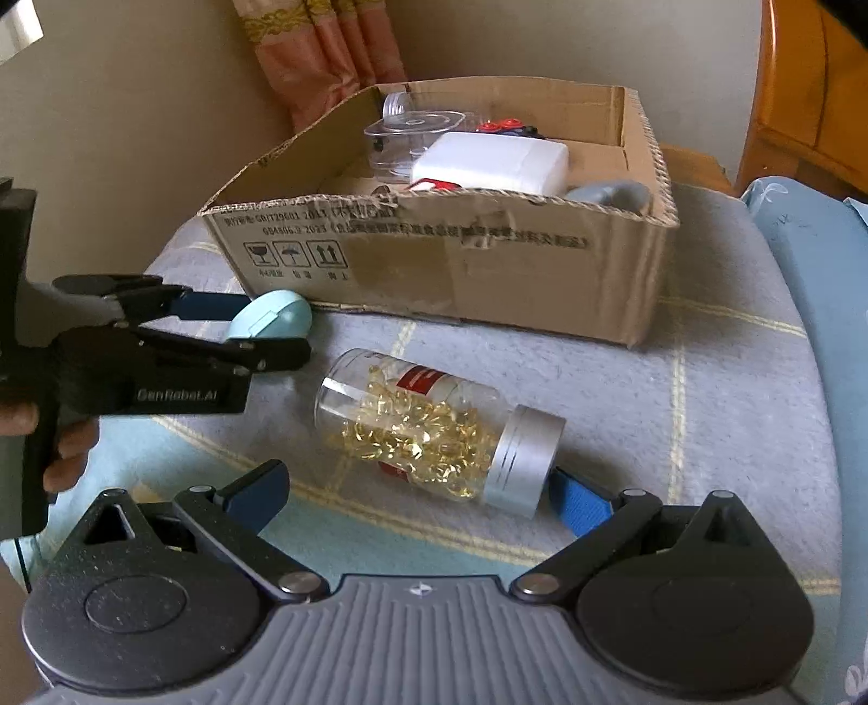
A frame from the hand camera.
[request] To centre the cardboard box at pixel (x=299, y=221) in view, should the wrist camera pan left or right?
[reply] left
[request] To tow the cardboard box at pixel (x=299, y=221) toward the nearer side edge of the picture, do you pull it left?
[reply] yes
